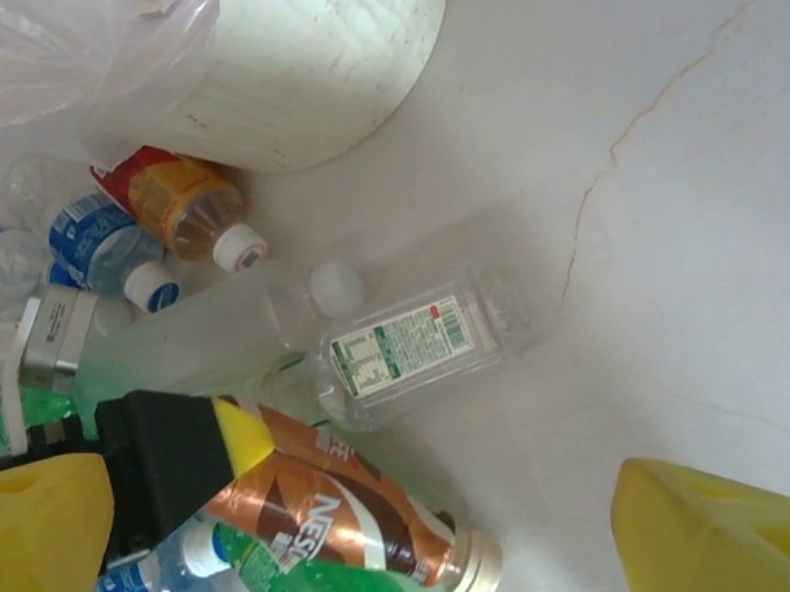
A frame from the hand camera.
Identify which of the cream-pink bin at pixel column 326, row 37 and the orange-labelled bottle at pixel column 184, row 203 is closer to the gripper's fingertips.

the cream-pink bin

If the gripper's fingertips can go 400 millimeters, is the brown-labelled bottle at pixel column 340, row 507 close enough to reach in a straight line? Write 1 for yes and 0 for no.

1

